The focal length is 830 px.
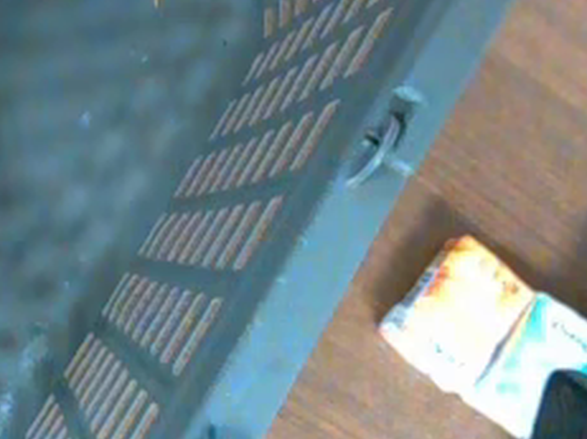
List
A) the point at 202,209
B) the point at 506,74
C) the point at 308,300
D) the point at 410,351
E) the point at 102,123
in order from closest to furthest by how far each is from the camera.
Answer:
1. the point at 308,300
2. the point at 202,209
3. the point at 102,123
4. the point at 410,351
5. the point at 506,74

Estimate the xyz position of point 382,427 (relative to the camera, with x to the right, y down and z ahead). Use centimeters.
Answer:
(4.8, 12.0, 51.5)

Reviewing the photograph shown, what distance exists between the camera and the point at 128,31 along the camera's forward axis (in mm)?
458

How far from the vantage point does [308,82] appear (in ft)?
1.026

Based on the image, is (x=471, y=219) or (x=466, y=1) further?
(x=471, y=219)

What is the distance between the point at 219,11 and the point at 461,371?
249 mm

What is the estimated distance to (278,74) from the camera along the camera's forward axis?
0.380 metres

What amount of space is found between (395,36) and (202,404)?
4.74 inches

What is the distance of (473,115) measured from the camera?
1.800ft

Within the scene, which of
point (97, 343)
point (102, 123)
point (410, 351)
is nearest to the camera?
point (97, 343)

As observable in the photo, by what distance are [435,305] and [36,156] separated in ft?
0.798

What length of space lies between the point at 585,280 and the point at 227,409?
38.9cm

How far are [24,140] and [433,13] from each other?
27.6 cm

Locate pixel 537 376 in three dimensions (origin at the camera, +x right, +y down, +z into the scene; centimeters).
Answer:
(13.3, 8.7, 51.0)

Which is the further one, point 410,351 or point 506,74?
point 506,74

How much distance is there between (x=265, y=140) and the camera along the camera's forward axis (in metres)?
0.325

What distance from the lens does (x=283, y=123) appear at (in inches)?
12.36

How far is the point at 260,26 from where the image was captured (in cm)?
47.2

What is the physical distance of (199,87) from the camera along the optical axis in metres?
0.466

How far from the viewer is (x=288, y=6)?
0.426 metres

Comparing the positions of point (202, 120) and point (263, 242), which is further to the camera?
point (202, 120)

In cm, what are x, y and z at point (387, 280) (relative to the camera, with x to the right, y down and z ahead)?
(5.4, 3.5, 52.4)

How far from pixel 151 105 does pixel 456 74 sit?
0.257m
